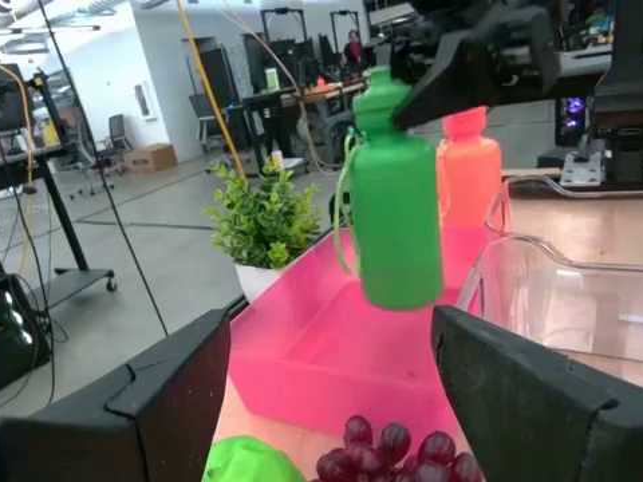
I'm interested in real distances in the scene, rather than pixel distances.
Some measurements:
direct distance the spot at pixel (x=553, y=453)–the spot at pixel (x=19, y=101): 285 centimeters
direct distance the spot at pixel (x=121, y=322)–the spot at pixel (x=142, y=75): 417 centimeters
direct distance the spot at pixel (x=3, y=130)–the spot at pixel (x=144, y=392): 278 centimeters
the spot at pixel (x=553, y=453) z-depth: 7 centimeters
